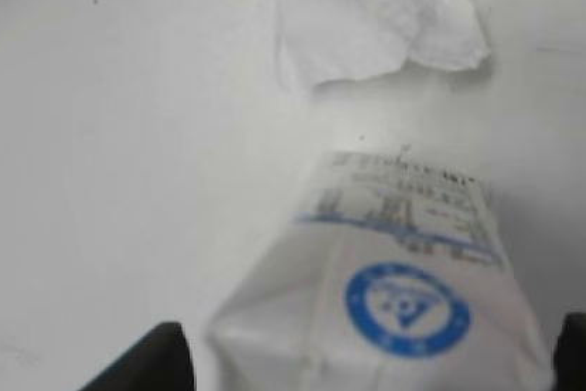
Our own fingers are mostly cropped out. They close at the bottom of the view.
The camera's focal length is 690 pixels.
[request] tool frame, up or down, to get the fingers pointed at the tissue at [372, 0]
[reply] up
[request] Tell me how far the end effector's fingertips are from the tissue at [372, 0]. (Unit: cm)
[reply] approx. 7.1 cm
